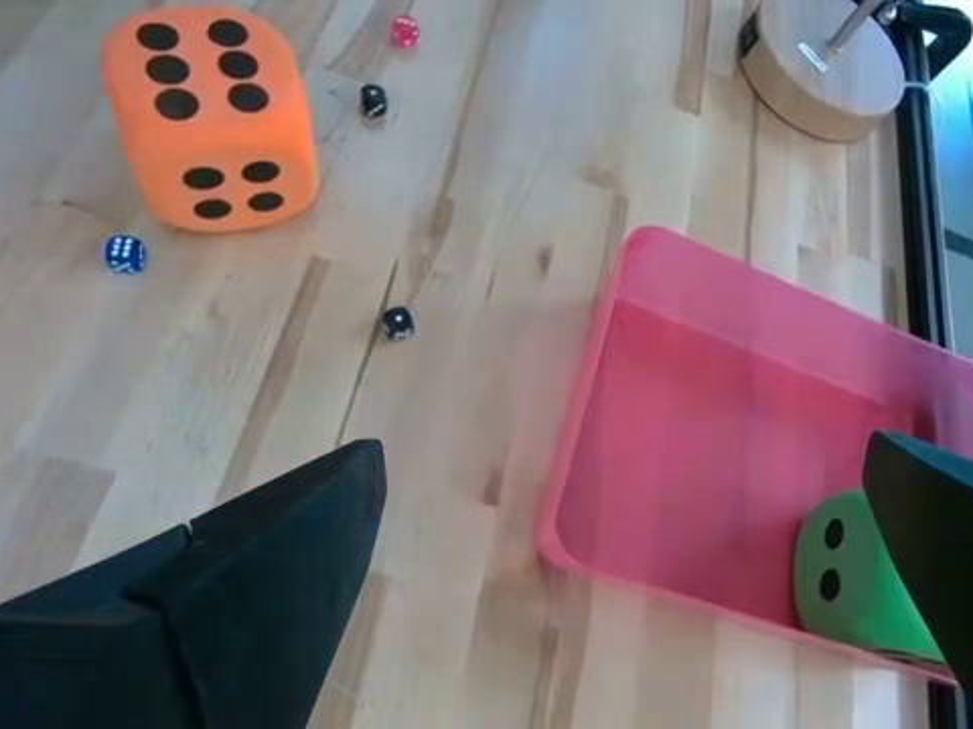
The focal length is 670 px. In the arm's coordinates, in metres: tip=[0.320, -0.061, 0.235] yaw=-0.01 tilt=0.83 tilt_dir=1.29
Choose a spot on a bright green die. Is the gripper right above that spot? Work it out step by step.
Bright green die: pixel (858, 610)
Where the gripper would land: (460, 602)
Offset right in the picture ~ 0.189 m
Offset up in the picture ~ -0.003 m
Picture right, in the arm's axes = (cos(yaw), sin(yaw)) = (cos(-0.01), sin(-0.01)) = (1.000, -0.010)
Picture up, in the arm's axes = (-sin(yaw), cos(yaw)) = (0.010, 1.000)
Move = offset right * picture right + offset up * picture up = 0.189 * (1.000, -0.010) + (-0.003) * (0.010, 1.000) = (0.189, -0.005) m
Target = tip + move = (0.320, -0.061) + (0.189, -0.005) = (0.509, -0.066) m
Distance to move = sqrt(0.189**2 + (-0.005)**2) = 0.189 m
Lined up (within 0.02 m)? 0.189 >= 0.02, so no
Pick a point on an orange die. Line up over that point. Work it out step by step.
Orange die: pixel (201, 61)
Where the gripper would land: (460, 602)
Offset right in the picture ~ -0.145 m
Offset up in the picture ~ 0.219 m
Picture right, in the arm's axes = (cos(yaw), sin(yaw)) = (cos(-0.01), sin(-0.01)) = (1.000, -0.010)
Picture up, in the arm's axes = (-sin(yaw), cos(yaw)) = (0.010, 1.000)
Move = offset right * picture right + offset up * picture up = -0.145 * (1.000, -0.010) + 0.219 * (0.010, 1.000) = (-0.143, 0.220) m
Target = tip + move = (0.320, -0.061) + (-0.143, 0.220) = (0.177, 0.159) m
Distance to move = sqrt((-0.143)**2 + 0.220**2) = 0.262 m
Lined up before the move (within 0.02 m)? 0.262 >= 0.02, so no
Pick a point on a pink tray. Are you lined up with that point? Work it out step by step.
Pink tray: pixel (740, 377)
Where the gripper would land: (460, 602)
Offset right in the picture ~ 0.169 m
Offset up in the picture ~ 0.141 m
Picture right, in the arm's axes = (cos(yaw), sin(yaw)) = (cos(-0.01), sin(-0.01)) = (1.000, -0.010)
Picture up, in the arm's axes = (-sin(yaw), cos(yaw)) = (0.010, 1.000)
Move = offset right * picture right + offset up * picture up = 0.169 * (1.000, -0.010) + 0.141 * (0.010, 1.000) = (0.170, 0.139) m
Target = tip + move = (0.320, -0.061) + (0.170, 0.139) = (0.490, 0.078) m
Distance to move = sqrt(0.170**2 + 0.139**2) = 0.220 m
Lined up (within 0.02 m)? 0.220 >= 0.02, so no
